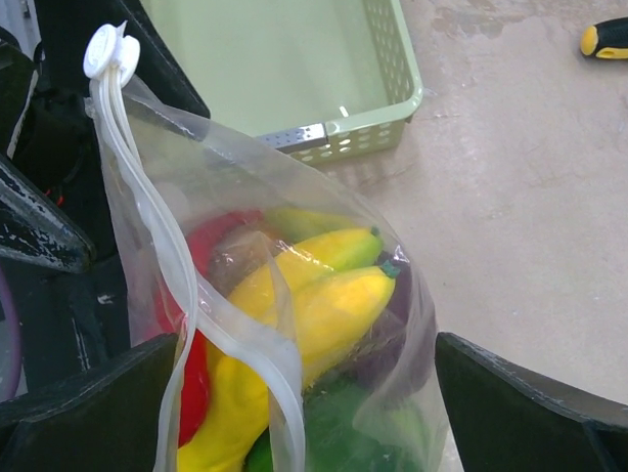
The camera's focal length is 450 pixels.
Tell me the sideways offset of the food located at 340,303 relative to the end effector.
1.2 centimetres to the right
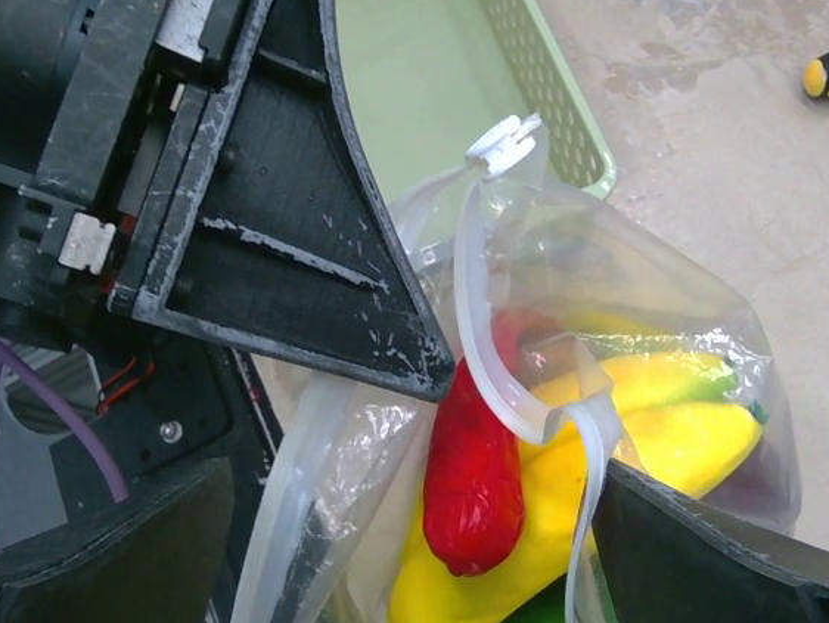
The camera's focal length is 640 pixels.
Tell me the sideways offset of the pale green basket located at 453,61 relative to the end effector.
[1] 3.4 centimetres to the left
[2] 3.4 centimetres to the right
2
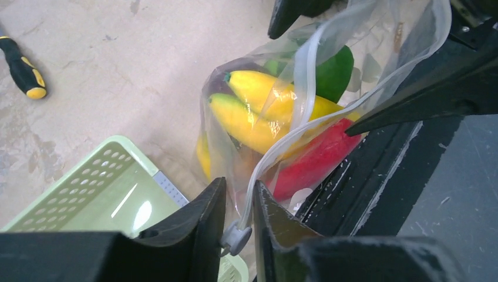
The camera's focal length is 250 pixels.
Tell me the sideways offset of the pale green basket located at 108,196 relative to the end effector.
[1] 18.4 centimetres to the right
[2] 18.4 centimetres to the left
2
